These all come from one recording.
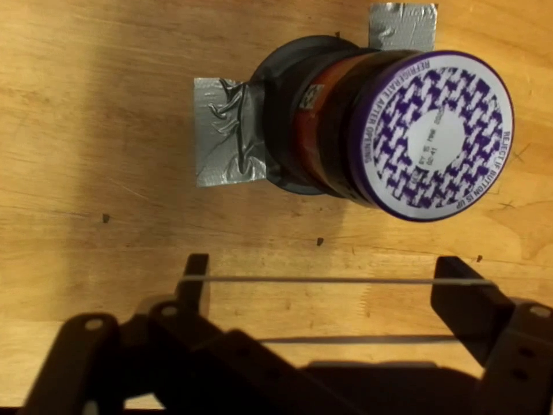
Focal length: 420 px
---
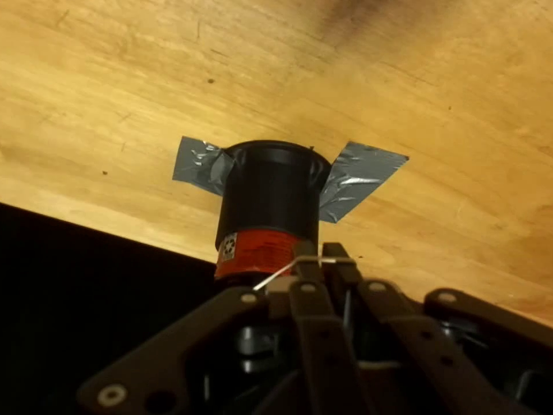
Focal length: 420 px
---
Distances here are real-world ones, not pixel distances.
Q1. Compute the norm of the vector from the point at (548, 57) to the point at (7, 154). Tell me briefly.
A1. Approximately 0.410 meters.

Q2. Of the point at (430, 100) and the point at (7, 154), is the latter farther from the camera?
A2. yes

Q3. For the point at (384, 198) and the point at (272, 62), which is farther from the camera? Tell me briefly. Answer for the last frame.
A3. The point at (384, 198), I'd say.

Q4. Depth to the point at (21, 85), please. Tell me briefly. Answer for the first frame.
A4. 0.237 meters.

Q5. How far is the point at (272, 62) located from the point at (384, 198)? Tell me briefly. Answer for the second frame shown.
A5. Around 0.184 meters, point to point.

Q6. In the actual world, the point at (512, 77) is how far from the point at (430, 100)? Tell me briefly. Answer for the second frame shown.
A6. The distance is about 0.043 meters.

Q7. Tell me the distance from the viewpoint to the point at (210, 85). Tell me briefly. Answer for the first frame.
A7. It's roughly 0.265 meters from the lens.

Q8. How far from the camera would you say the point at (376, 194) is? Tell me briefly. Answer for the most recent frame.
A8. Its depth is about 0.380 meters.

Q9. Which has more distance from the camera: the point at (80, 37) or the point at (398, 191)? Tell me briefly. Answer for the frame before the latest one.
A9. The point at (80, 37) is further.

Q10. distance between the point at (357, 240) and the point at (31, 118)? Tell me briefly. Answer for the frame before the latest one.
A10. roughly 0.233 meters

